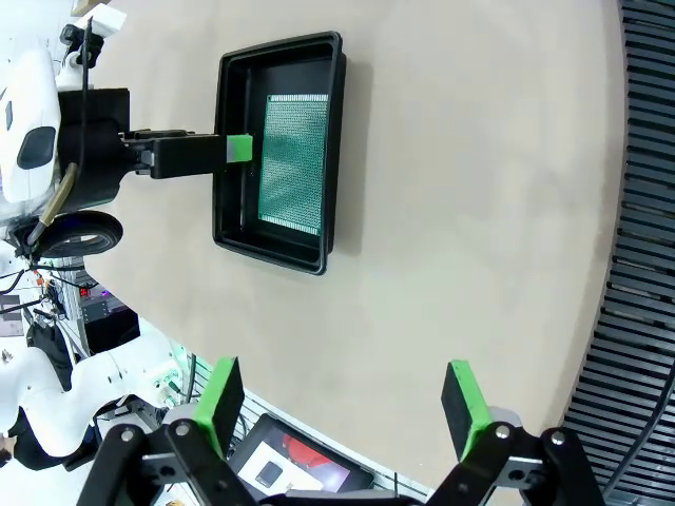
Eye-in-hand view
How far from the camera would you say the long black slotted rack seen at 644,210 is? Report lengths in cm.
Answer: about 16.0 cm
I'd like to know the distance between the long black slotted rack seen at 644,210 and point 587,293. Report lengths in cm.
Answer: about 6.8 cm
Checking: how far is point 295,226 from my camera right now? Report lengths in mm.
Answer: about 336 mm
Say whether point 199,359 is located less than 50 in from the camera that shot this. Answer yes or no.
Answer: yes
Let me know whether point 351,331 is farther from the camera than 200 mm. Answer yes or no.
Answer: yes
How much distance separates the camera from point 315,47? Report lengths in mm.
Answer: about 262 mm
